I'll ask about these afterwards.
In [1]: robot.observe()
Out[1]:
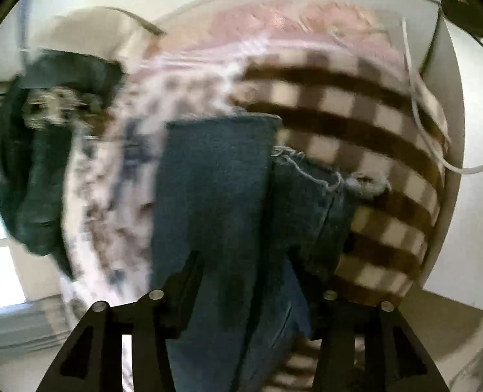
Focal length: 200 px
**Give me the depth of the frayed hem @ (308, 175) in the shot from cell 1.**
12.6 cm from the camera.

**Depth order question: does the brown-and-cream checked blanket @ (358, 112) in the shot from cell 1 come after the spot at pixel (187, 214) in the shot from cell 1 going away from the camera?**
no

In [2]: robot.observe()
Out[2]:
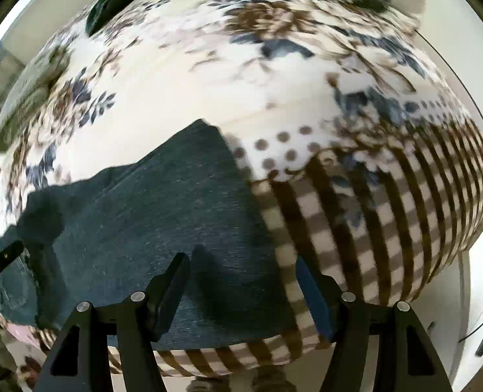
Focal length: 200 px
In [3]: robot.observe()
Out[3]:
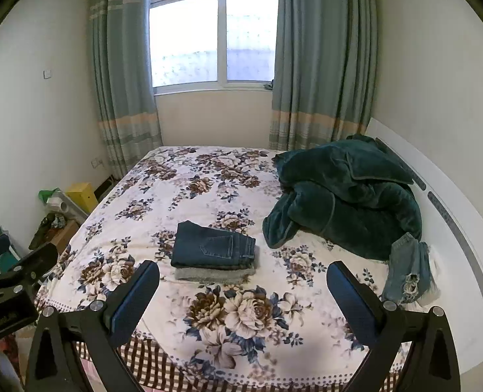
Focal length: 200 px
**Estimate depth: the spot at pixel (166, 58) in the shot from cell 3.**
154.9 cm, roughly.

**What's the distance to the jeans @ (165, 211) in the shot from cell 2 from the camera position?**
About 15.8 cm from the camera.

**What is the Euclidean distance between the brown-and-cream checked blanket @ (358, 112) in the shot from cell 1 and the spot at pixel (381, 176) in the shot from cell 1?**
roughly 4.6 cm

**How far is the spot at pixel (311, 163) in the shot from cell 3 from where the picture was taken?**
87.4 cm.

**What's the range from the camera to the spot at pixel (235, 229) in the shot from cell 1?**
Looks like 15.0 cm.

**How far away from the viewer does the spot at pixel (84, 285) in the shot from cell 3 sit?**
It's about 61.9 cm away.

